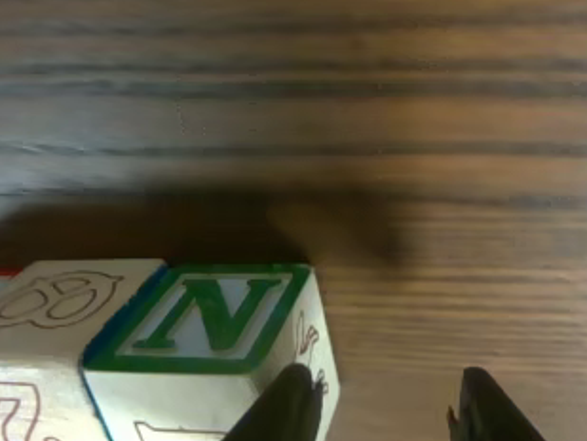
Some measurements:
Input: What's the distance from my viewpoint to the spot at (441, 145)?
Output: It's roughly 9.8 cm from the lens.
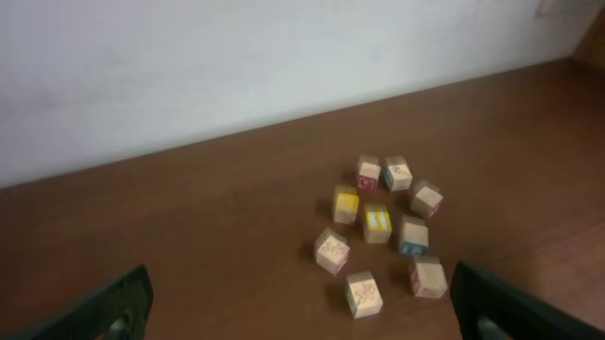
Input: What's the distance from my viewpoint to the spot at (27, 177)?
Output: It's roughly 51.1 cm from the lens.
